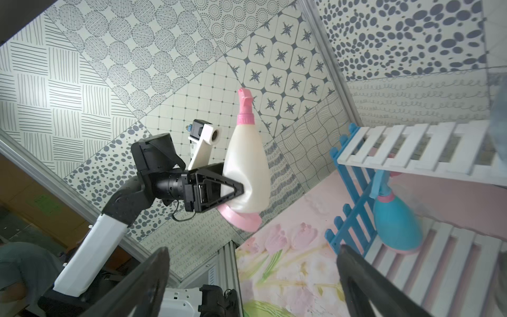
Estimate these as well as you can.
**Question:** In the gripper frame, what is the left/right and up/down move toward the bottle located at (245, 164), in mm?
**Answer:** 11 millimeters left; 53 millimeters down

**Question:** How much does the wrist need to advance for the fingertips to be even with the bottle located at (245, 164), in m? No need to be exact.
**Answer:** 0.19 meters

